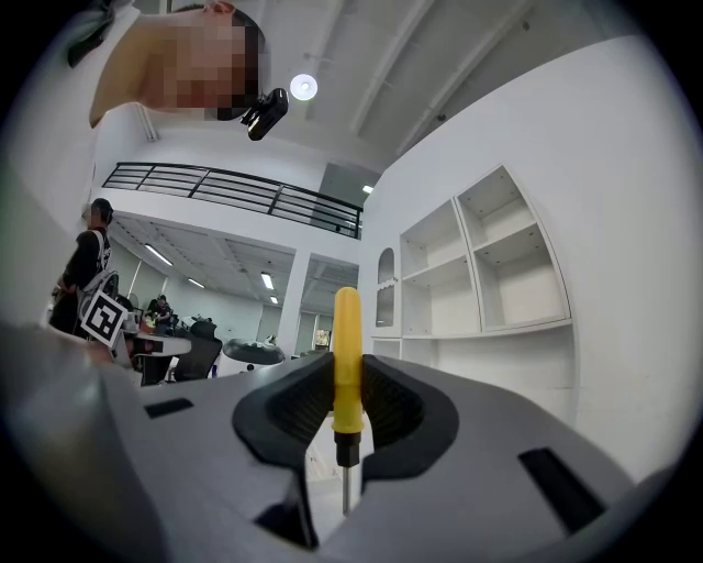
* **3D dist the screwdriver at (348, 363) to the spot at (454, 147) (metres):** 1.7
* **3D dist the spot at (326, 157) to the spot at (406, 252) (metres):** 3.7
* **3D dist the spot at (234, 252) to the spot at (331, 121) (metres):** 4.3
* **3D dist the spot at (363, 266) to the spot at (372, 210) (metres):** 0.9
